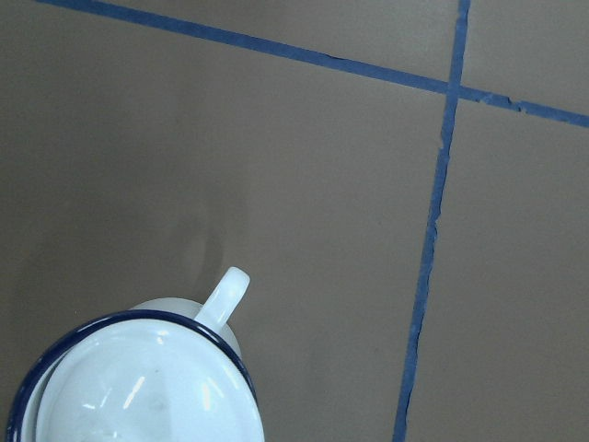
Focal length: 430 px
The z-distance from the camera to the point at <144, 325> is 187 mm.
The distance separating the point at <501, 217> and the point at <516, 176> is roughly 35 mm.
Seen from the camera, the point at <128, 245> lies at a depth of 293 mm.
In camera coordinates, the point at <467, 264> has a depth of 323 mm.
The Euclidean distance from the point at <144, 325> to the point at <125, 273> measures 117 mm.
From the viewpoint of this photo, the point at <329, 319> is 309 mm away.
